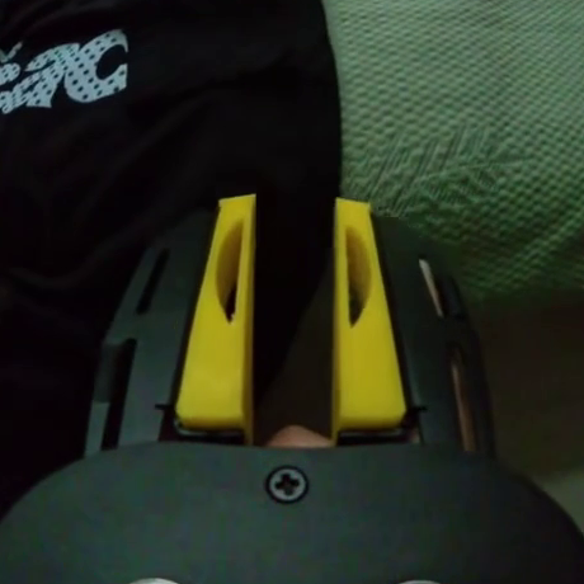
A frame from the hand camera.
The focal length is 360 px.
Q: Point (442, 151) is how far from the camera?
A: 21.0 cm
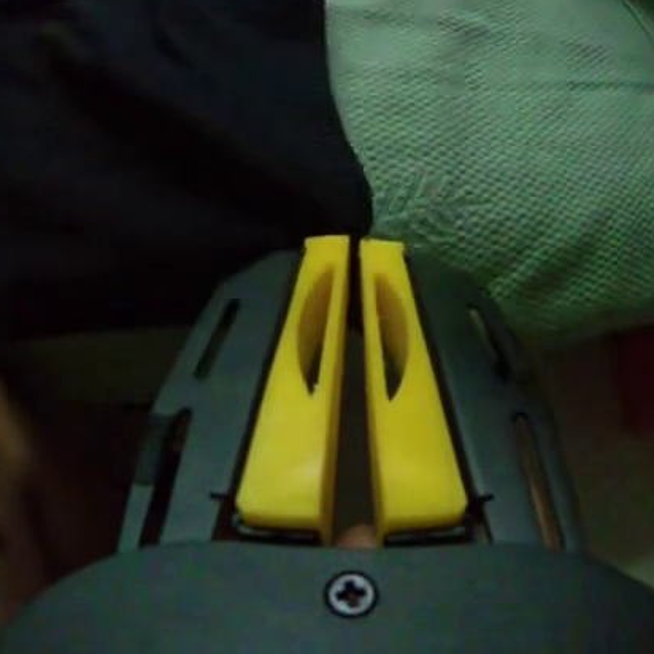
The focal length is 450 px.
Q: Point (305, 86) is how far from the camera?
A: 31.3 cm
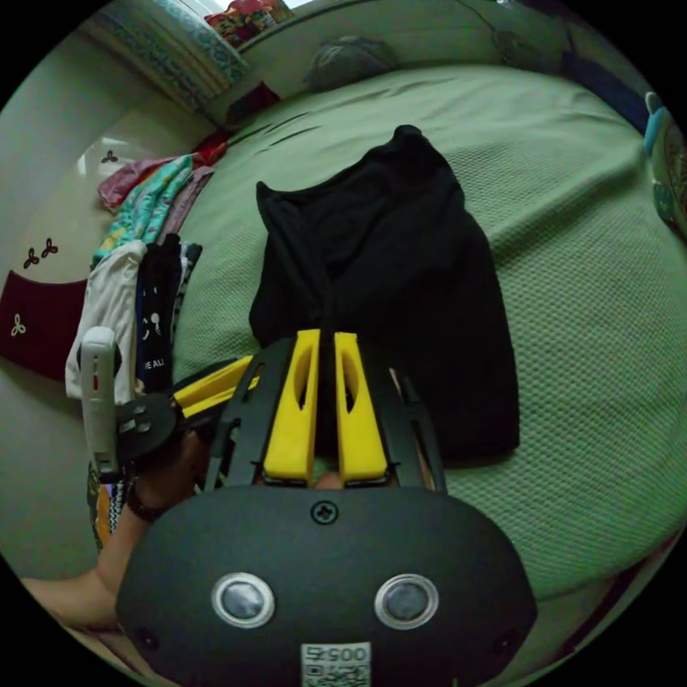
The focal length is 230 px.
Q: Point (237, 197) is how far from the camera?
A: 53.9 cm
